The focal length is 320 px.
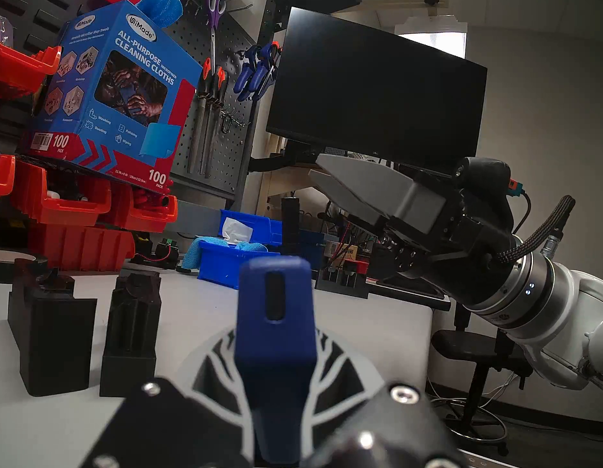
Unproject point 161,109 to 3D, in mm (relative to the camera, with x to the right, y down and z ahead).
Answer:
(-217, -196, 467)

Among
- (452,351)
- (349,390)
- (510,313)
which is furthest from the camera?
(452,351)

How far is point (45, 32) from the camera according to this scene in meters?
0.431

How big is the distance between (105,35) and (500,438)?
214.3 centimetres

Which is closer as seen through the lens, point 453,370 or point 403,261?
point 403,261

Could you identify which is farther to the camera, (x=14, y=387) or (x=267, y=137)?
(x=267, y=137)

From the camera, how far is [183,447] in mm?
58

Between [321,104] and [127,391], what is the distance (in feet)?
2.638

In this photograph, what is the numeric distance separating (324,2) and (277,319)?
1187mm

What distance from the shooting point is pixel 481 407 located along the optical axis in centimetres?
213.3

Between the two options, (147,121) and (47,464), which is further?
(147,121)

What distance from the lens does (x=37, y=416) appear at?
0.126m

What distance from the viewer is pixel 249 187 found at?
50.66 inches

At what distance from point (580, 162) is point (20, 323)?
119.45 inches

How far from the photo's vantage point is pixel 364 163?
0.195 m

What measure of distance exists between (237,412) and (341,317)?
1.537 feet

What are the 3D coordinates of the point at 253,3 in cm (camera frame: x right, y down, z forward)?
(-17.1, -86.5, 109.4)

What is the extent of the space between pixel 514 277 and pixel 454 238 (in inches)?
3.20

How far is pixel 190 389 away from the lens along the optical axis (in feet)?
0.252

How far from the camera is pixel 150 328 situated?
0.608 ft

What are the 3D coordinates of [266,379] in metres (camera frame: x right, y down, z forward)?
(-0.010, 0.043, 0.089)

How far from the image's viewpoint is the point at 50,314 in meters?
0.147

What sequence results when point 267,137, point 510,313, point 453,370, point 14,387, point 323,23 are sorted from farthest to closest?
1. point 453,370
2. point 267,137
3. point 323,23
4. point 510,313
5. point 14,387
